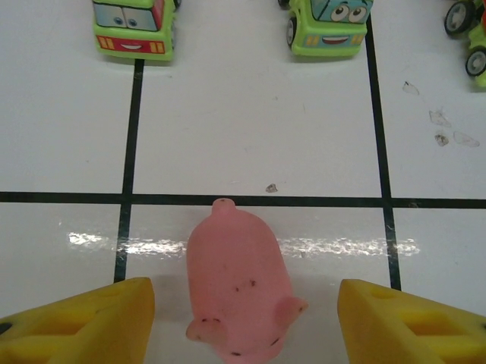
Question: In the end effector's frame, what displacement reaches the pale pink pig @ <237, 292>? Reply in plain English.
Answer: 3 millimeters left, 9 millimeters up and 8 millimeters back from the fingertips.

